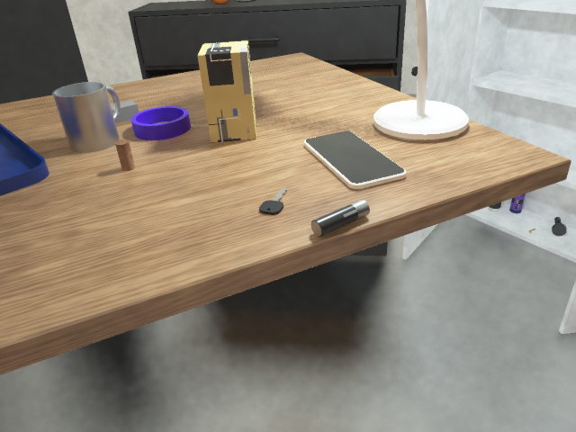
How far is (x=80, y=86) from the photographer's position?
2.382ft

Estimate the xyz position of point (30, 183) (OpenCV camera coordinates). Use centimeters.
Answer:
(-33.9, -4.3, 62.3)

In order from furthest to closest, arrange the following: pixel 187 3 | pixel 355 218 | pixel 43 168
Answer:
pixel 187 3
pixel 43 168
pixel 355 218

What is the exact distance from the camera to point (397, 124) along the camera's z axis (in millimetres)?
684

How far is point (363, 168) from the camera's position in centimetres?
59.0

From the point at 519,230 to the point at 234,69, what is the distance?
1.51m

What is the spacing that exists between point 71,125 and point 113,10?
302.9 centimetres

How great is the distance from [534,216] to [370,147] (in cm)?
151.3

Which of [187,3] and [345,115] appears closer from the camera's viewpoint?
[345,115]

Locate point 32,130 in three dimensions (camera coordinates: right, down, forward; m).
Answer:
(-0.436, -0.147, 0.809)

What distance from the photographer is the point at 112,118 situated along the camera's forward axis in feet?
2.35

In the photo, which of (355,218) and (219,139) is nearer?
(355,218)

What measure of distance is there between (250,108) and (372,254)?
1.13 metres

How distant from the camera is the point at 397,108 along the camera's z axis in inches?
29.20

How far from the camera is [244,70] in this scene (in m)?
0.66

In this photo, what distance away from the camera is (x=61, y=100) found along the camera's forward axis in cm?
66.9

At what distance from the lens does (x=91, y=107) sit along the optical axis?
26.78 inches
